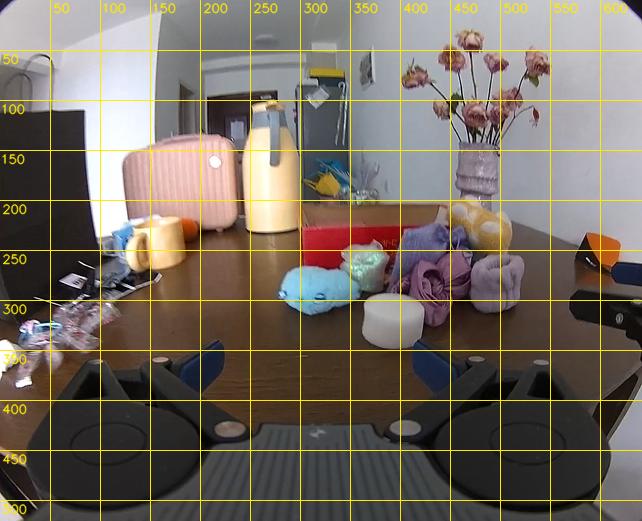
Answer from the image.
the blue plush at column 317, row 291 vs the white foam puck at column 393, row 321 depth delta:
5.9cm.
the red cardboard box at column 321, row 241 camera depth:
43.1cm.
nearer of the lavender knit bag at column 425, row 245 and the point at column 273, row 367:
The point at column 273, row 367.
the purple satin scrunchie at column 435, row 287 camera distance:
32.0cm.
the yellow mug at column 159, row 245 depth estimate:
46.8cm.
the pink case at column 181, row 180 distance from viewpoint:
65.3cm.
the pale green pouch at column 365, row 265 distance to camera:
35.9cm.
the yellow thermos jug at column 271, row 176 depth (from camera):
65.0cm.
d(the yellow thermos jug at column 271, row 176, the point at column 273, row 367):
50.2cm.
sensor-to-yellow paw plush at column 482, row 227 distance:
35.3cm.
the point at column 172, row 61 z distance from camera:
251.8cm.
